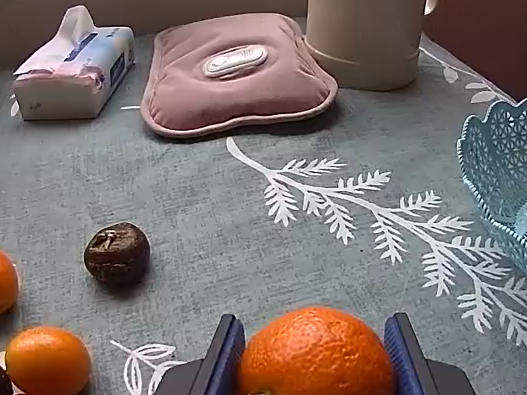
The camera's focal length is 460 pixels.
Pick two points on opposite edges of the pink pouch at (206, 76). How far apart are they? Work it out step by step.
Real span ≈ 16.1 cm
Edges: (145, 87), (313, 59)
Apparent span = sqrt((313 - 145)^2 + (87 - 59)^2) = 170 px
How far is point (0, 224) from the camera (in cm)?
28.1
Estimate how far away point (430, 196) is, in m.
0.327
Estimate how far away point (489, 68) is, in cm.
83.8
